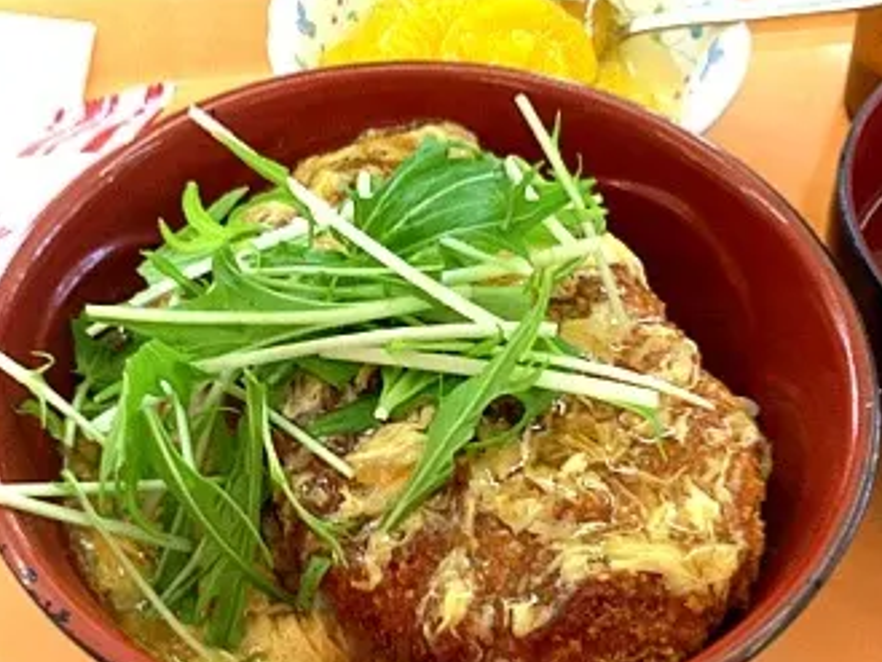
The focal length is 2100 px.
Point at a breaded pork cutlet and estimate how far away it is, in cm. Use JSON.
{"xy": [545, 513], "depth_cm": 33.5}
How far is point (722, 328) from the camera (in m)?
0.389
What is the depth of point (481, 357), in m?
0.345
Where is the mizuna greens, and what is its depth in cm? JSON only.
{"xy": [331, 322], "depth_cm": 34.7}
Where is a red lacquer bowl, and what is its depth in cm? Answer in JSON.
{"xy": [695, 274], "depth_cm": 39.2}
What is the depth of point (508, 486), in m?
0.338
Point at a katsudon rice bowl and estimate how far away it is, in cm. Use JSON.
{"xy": [422, 427], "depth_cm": 34.5}
